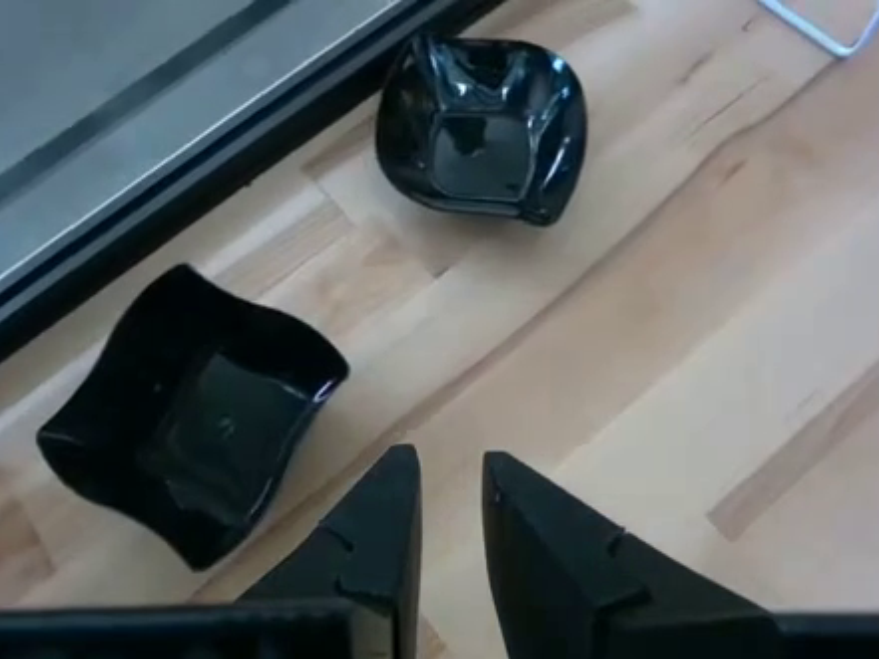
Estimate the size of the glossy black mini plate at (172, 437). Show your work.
Actual size ≈ 8.3 cm
Opposite edges: (125, 512), (257, 308)
Size in the image = √((257 − 125)² + (512 − 308)²) = 243 px
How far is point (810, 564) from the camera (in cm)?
20.9
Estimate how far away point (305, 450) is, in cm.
24.6
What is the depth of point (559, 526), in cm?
7.7
